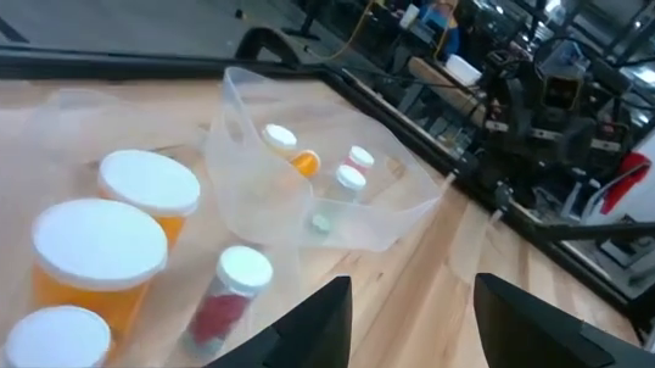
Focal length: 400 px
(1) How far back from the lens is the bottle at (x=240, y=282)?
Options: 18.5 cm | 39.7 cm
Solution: 18.5 cm
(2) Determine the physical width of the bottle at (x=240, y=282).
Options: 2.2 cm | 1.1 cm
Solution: 2.2 cm
